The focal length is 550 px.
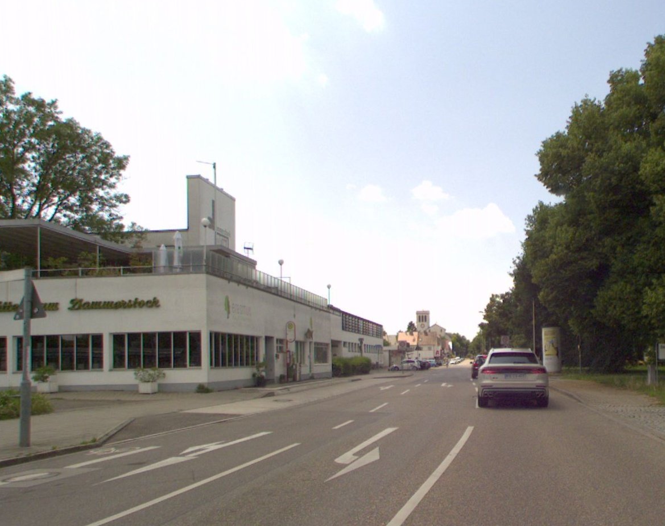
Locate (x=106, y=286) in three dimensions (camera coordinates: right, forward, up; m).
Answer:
(-9.13, 25.61, -1.14)

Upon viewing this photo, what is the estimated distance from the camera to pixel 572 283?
22.0 meters

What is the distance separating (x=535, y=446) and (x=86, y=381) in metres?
21.7

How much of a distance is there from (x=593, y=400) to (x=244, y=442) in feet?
35.4

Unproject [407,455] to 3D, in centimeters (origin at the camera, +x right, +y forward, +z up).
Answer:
(106, 755, -270)

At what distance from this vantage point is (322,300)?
139ft

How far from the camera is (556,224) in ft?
76.2

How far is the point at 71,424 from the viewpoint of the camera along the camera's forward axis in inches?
570

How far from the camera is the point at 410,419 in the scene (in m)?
12.2

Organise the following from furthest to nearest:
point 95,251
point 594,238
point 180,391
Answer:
point 95,251 > point 180,391 > point 594,238

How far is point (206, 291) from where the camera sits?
80.5 ft

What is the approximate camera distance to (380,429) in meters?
10.8

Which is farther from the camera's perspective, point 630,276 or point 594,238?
point 594,238

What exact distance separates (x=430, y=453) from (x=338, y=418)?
6302mm

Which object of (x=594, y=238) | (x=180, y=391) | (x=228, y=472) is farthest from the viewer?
(x=180, y=391)

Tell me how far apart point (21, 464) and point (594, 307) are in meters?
22.1

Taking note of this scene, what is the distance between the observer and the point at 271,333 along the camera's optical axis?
102ft

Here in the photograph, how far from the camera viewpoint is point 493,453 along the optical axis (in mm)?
7490

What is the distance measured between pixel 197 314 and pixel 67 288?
5794mm

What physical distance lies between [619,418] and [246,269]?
68.2ft

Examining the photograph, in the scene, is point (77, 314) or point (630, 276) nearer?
point (630, 276)

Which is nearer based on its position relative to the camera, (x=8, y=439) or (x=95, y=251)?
(x=8, y=439)

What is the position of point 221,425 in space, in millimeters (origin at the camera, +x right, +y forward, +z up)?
(-2658, 14058, -3993)
